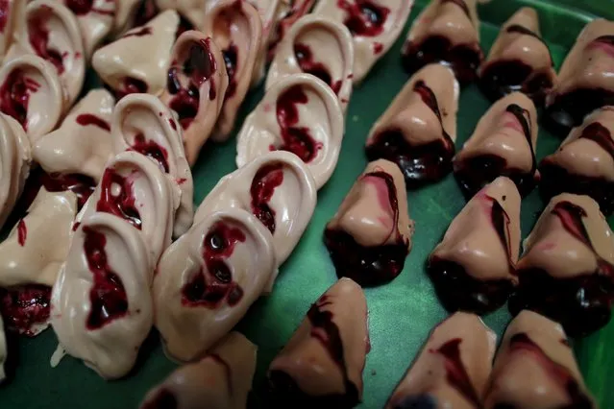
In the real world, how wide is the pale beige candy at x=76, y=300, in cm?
Around 3.9 centimeters across.

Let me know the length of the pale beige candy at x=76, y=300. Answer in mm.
I make the pale beige candy at x=76, y=300 about 62 millimeters.

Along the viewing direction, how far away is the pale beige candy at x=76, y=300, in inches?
Its depth is about 14.2 inches.

